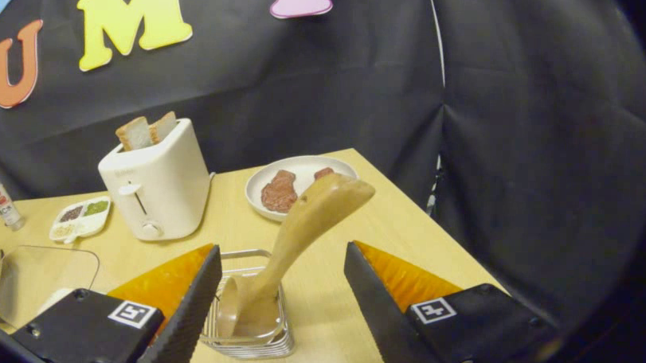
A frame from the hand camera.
Operator: Where in the image can you see a wooden table?
Robot: x=401, y=232
Operator: Camera distance of the white toaster? (Unit: inches) Number only.
Robot: 11.7
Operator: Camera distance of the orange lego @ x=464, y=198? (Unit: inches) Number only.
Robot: not found
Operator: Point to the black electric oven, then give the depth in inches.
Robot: no black electric oven in this image
